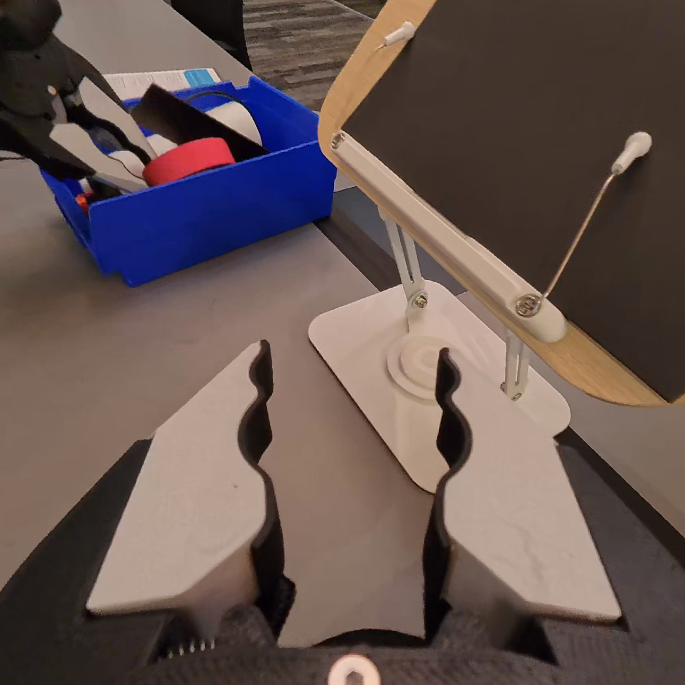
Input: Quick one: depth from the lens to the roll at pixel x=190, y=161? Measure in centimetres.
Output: About 45.0 centimetres
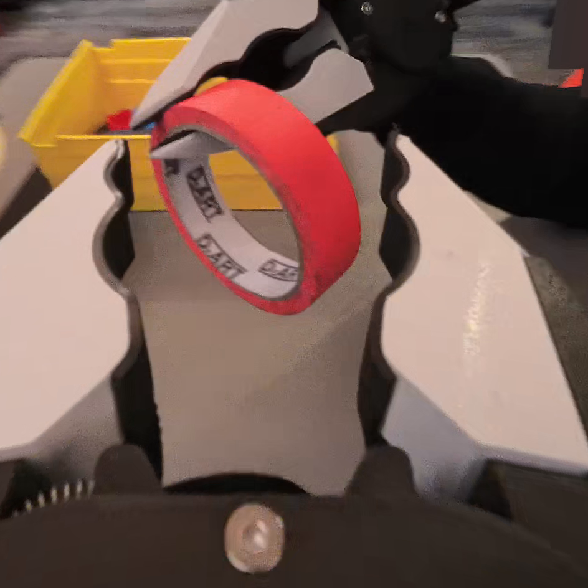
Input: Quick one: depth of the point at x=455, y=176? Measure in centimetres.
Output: About 41.7 centimetres
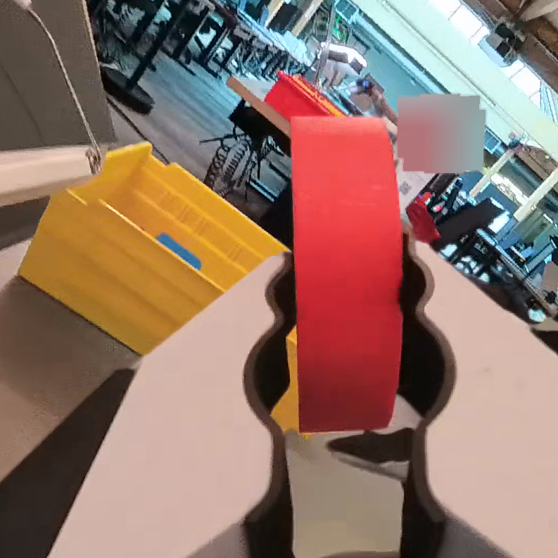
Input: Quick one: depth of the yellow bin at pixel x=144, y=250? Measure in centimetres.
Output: About 46.7 centimetres
